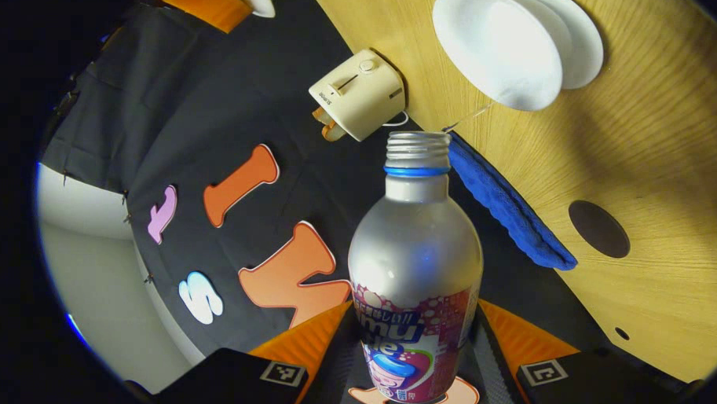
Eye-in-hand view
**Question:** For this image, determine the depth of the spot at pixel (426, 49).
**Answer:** ~9.4 inches

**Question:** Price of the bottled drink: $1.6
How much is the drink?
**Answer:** $1.6

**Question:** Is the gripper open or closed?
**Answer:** The gripper is partly open, with its fingers on either side of a metal bottle.

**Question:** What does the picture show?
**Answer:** A gripper with orange and black fingers holds a silver bottle near a wooden table with white plates, a cream toy toaster and a blue cloth, with colourful letters on a dark cloth beyond.

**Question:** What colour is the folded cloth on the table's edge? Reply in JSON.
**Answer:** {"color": "blue"}

